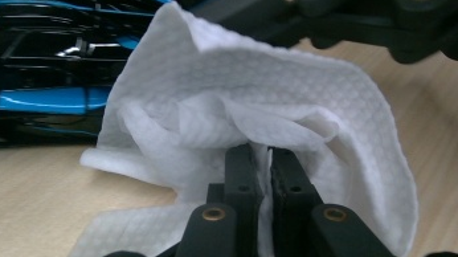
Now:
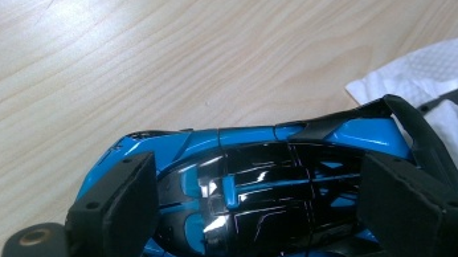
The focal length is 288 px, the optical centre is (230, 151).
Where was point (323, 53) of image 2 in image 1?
out of view
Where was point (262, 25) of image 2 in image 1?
out of view
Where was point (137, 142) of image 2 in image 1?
out of view
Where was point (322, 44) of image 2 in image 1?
out of view
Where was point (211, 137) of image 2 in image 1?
out of view
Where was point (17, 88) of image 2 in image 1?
out of view
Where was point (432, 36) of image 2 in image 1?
out of view
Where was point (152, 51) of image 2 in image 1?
out of view
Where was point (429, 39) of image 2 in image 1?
out of view
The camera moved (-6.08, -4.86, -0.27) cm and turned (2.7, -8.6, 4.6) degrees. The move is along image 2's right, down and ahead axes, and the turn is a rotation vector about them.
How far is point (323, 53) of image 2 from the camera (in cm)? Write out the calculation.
In image 1: out of view, so can't triangulate
Depth by eye ≈ 17.9 cm
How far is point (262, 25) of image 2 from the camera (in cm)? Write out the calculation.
In image 1: out of view, so can't triangulate
Depth by eye ≈ 18.5 cm
